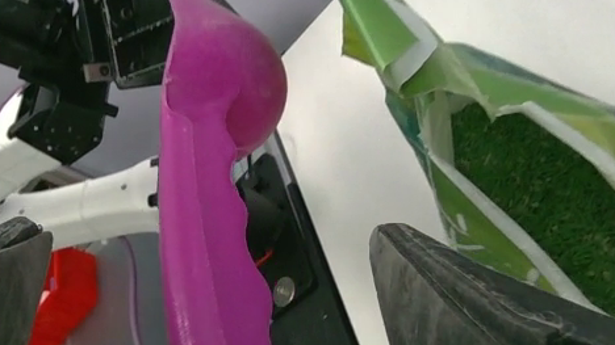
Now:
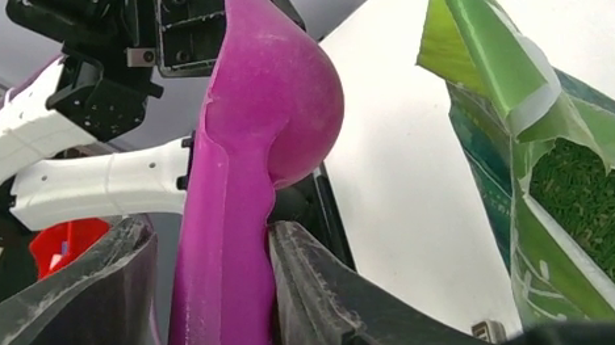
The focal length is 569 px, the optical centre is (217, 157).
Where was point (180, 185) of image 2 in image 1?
[152, 202]
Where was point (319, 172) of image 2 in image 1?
[289, 179]
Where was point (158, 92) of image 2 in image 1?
[113, 111]
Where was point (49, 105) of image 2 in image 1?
[10, 134]
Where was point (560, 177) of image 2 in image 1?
[496, 151]
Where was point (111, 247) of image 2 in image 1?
on the gripper
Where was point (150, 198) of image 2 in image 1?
[125, 220]
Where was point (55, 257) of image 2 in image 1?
[44, 294]
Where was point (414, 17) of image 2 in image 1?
hidden
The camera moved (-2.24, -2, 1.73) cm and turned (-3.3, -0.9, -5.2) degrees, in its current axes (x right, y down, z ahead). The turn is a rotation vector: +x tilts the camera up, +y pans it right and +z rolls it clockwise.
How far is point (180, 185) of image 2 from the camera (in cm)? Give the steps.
In image 1: (152, 202)
Lens distortion: small
Without the rotation = (152, 202) rotated by (3.3, 0.9, 5.2) degrees = (159, 163)
Shift in y = 163 - 185 = -22 px
Pixels from centre = 163 - 157 = 6 px
Depth = (focal length * move down - pixels from centre * move ahead) / shift = (569 * (-2) - 6 * 1.73) / (-22) = (-1138 - 10.38) / (-22) = -1148.38 / (-22) = 52.2 cm
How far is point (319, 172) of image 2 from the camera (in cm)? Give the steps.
In image 1: (289, 179)
Lens distortion: small
Without the rotation = (289, 179) rotated by (3.3, 0.9, 5.2) degrees = (297, 153)
Shift in x = 297 - 319 = -22 px
Pixels from centre = 297 - 217 = 80 px
Depth = (focal length * move right - pixels from centre * move ahead) / shift = (569 * (-2.24) - 80 * 1.73) / (-22) = (-1274.56 - 138.4) / (-22) = -1412.96 / (-22) = 64.2 cm
